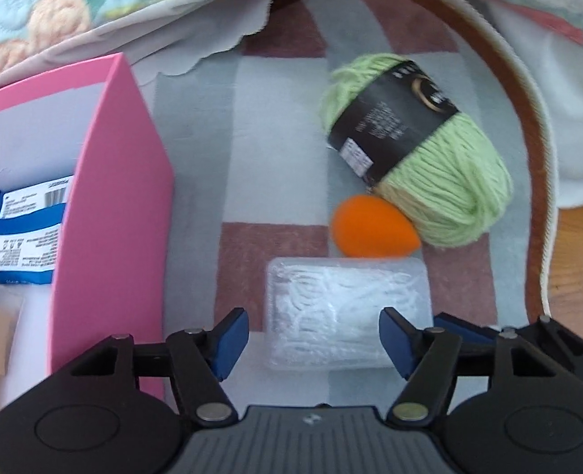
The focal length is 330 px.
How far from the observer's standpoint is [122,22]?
0.159m

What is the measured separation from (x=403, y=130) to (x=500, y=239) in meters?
0.117

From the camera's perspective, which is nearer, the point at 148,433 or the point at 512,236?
the point at 148,433

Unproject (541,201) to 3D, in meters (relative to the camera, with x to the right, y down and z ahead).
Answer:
(0.169, -0.024, 0.180)

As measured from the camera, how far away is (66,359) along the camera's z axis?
3.11 inches

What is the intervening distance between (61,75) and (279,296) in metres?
0.159

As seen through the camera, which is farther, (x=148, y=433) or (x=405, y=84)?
(x=405, y=84)

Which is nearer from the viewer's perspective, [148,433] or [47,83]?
[148,433]

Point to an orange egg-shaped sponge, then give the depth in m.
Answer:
(370, 226), 0.174 m

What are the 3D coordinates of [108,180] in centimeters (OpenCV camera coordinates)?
(-7.3, -2.2, 11.7)

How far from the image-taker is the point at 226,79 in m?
0.218

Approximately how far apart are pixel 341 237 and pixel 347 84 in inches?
3.27

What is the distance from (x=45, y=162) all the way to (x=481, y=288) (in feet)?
1.011

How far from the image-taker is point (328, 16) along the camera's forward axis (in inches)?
8.34

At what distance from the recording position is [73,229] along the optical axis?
0.092 m

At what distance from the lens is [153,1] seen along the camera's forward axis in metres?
0.155

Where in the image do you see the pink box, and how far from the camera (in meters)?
(114,211), 0.123 meters

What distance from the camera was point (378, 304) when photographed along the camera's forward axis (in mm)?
164

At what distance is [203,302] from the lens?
0.187m

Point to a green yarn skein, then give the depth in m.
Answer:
(422,157), 0.151 m
